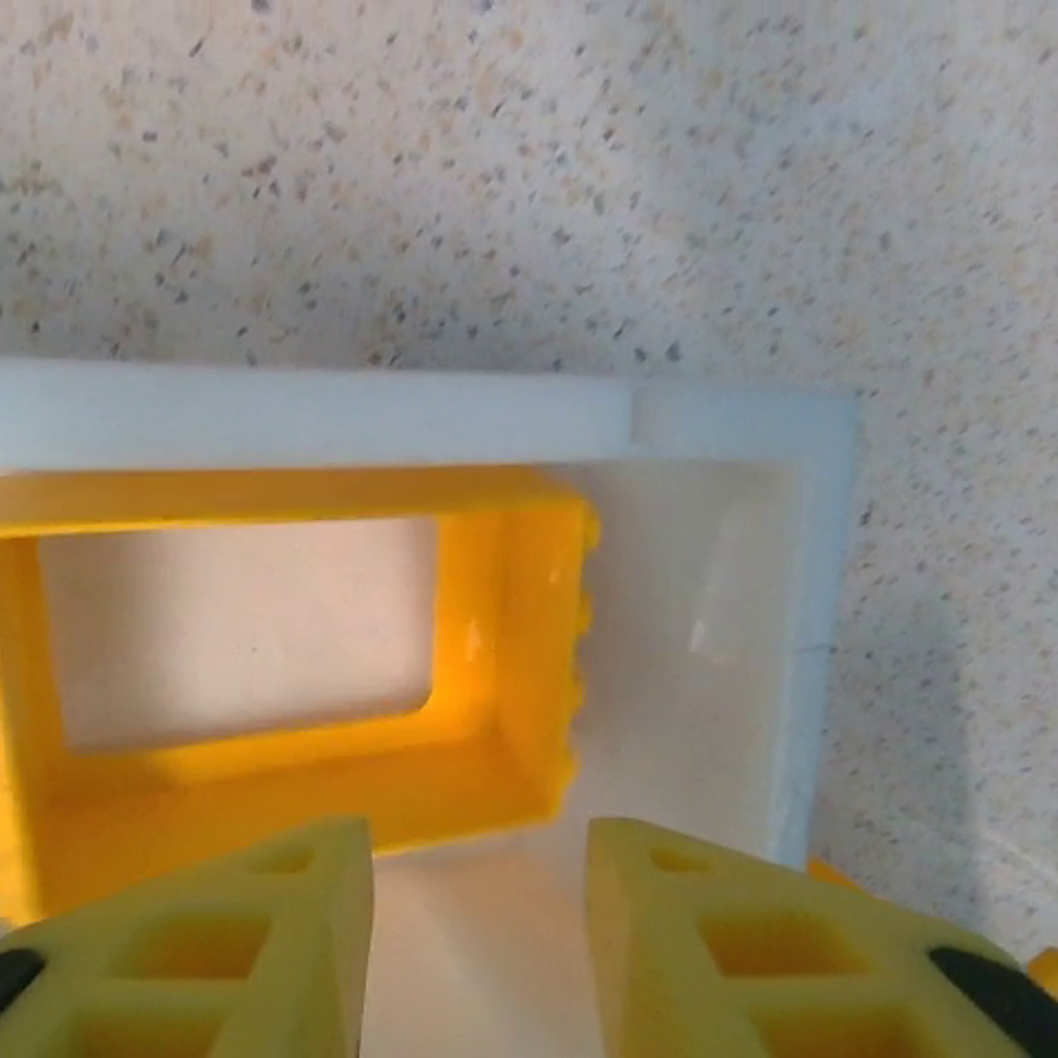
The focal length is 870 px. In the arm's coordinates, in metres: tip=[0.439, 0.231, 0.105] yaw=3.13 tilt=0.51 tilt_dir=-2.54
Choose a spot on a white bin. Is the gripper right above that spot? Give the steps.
White bin: pixel (719, 486)
Going straight down, the gripper lands at: (292, 641)
Gap right in the image: about 0.058 m
Gap up in the image: about 0.034 m
Image right, in the arm's axes = (cos(yaw), sin(yaw)) = (cos(3.13), sin(3.13)) = (-1.000, 0.012)
Image up, in the arm's axes = (-sin(yaw), cos(yaw)) = (-0.012, -1.000)
Move = gap right * image right + gap up * image up = 0.058 * (-1.000, 0.012) + 0.034 * (-0.012, -1.000) = (-0.058, -0.033) m
Goal = tip + move = (0.439, 0.231) + (-0.058, -0.033) = (0.381, 0.198) m
Length of the move = sqrt((-0.058)^2 + (-0.033)^2) = 0.067 m
Lined up (within 0.02 m)? 0.067 >= 0.02, so no
